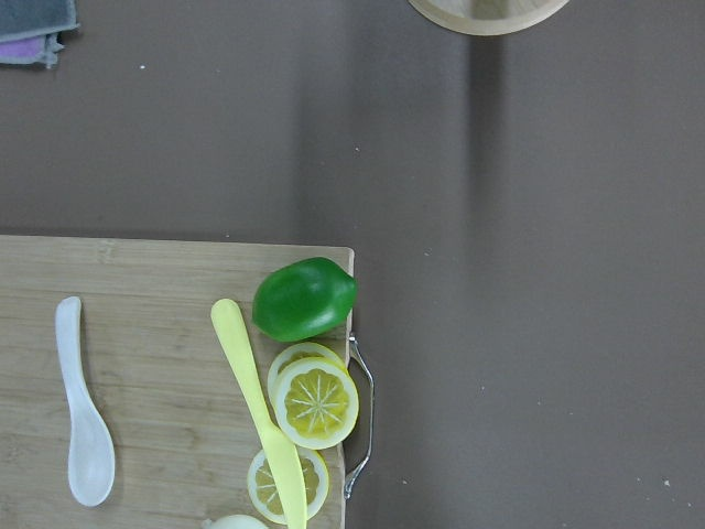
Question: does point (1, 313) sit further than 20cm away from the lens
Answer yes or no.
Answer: Yes.

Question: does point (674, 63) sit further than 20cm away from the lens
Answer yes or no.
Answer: Yes.

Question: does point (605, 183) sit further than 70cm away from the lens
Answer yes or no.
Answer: No.

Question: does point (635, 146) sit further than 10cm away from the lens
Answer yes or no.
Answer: Yes.

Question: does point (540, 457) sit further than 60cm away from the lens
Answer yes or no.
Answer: No.

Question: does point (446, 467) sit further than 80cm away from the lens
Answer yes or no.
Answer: No.

